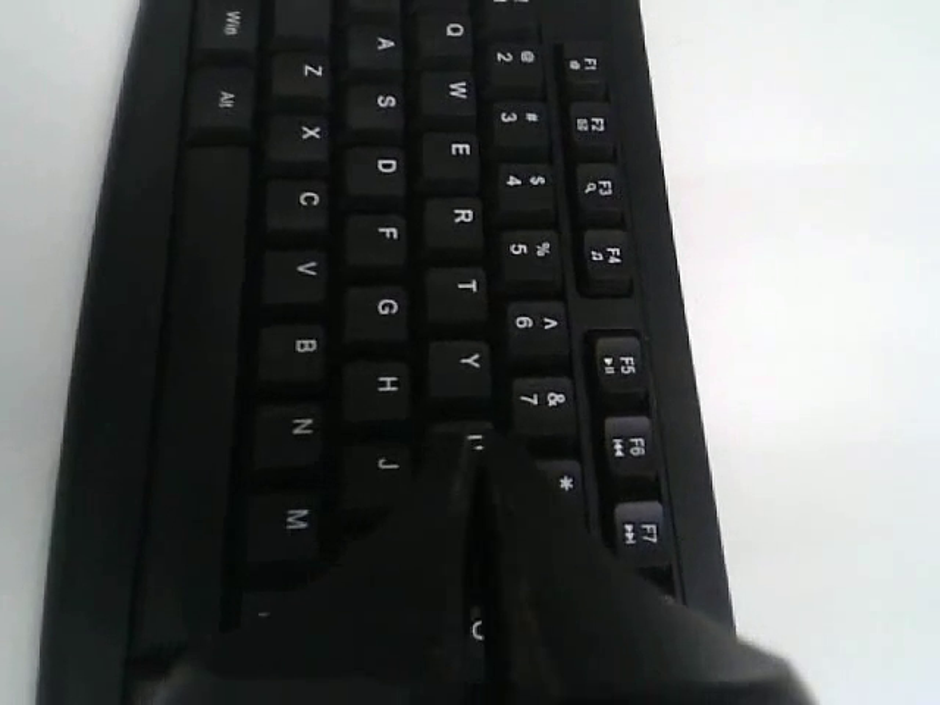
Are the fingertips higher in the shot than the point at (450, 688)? yes
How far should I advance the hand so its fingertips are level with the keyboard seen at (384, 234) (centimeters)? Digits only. 7.3
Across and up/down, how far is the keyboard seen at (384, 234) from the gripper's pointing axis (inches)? left by 0.8 and up by 1.3
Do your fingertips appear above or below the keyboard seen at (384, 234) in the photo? below
